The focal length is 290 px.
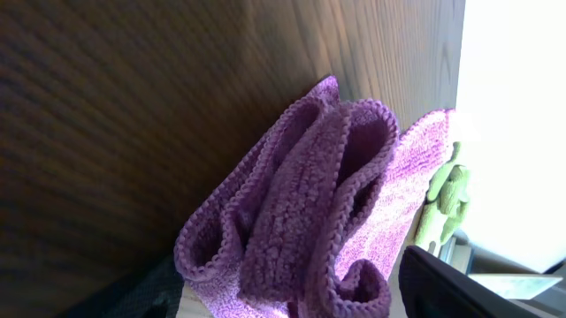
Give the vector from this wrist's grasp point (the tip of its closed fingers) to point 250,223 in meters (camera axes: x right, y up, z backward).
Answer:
(-0.011, 0.012, -0.001)

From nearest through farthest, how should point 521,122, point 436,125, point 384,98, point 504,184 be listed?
point 436,125 < point 384,98 < point 521,122 < point 504,184

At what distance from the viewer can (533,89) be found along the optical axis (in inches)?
19.08

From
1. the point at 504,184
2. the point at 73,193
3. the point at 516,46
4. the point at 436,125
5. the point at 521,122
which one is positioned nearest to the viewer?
the point at 73,193

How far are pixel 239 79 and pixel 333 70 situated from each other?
68 millimetres

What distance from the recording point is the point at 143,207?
3.36 inches

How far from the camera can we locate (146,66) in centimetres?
7.6

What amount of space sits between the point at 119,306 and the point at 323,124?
74mm

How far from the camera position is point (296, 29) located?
0.12 metres

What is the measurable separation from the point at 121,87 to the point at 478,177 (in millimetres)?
904

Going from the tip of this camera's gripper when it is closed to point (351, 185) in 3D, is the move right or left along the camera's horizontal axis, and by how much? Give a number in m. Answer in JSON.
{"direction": "right", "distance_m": 0.020}

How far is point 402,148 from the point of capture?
0.11 meters

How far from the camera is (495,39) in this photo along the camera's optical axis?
0.43 metres

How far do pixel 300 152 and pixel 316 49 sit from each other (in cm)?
6.4

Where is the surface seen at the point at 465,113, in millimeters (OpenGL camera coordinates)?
(372, 95, -588)

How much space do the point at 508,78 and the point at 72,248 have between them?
2.034 feet

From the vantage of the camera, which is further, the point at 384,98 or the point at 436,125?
the point at 384,98

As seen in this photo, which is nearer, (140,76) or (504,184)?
(140,76)

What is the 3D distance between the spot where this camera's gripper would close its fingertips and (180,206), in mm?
38

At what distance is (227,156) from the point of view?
0.352 feet

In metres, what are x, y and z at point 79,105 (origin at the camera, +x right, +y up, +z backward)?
(-0.048, 0.013, -0.066)

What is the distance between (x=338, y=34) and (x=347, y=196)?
99mm

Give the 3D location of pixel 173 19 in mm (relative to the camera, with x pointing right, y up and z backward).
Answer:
(-31, 39, -78)

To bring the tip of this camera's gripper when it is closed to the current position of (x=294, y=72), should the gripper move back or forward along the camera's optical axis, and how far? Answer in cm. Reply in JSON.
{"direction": "forward", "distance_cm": 3.1}

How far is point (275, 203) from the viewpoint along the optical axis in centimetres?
9.0

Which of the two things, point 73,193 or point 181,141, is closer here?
point 73,193

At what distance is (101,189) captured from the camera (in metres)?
0.07
